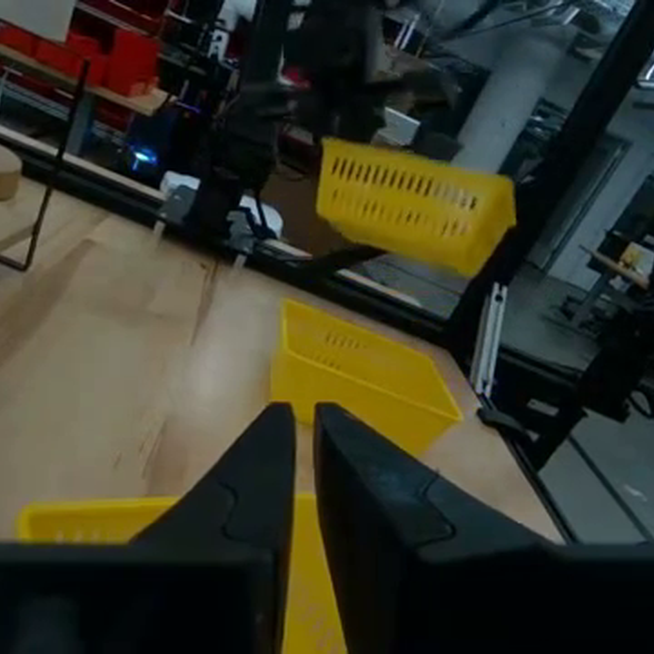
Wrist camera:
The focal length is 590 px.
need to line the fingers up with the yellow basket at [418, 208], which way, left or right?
right
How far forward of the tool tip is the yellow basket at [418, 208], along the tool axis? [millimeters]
381
